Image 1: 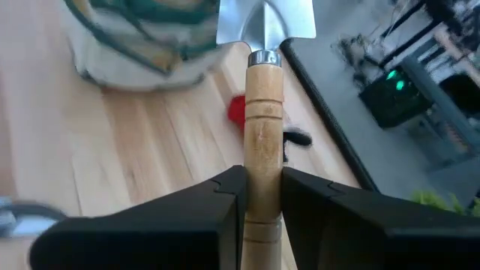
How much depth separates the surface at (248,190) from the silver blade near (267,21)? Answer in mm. 26 millimetres.
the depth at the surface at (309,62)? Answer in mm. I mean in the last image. 2695 millimetres.
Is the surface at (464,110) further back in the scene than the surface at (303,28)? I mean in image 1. Yep.
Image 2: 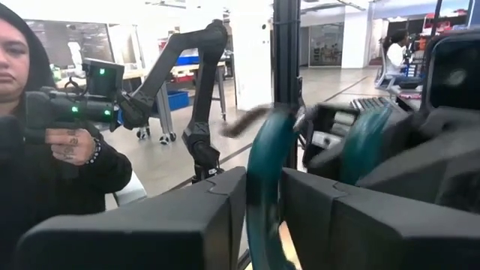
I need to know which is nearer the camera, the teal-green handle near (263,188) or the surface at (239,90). The teal-green handle near (263,188).
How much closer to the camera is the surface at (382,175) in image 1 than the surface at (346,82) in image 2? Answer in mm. 2446 millimetres.
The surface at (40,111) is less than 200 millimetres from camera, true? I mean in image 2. Nope.
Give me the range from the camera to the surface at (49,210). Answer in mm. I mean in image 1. 217 millimetres.
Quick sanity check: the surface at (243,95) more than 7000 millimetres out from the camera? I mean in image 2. Nope.
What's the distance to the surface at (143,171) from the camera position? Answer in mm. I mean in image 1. 281 millimetres.
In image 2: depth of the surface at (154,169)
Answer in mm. 2919 millimetres.
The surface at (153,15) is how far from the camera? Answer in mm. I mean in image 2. 4438 millimetres.
